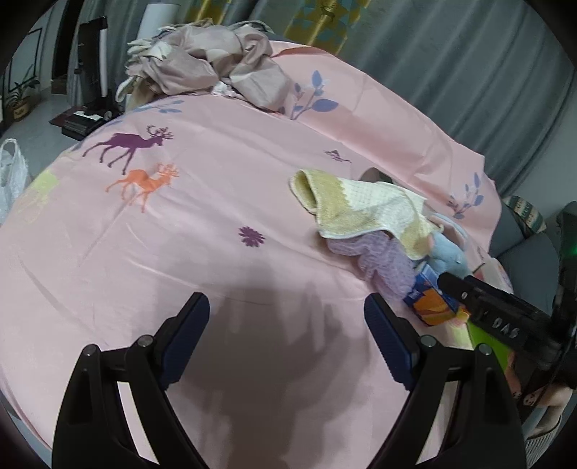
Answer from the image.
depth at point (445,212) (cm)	53.9
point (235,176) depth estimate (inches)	9.6
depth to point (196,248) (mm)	170
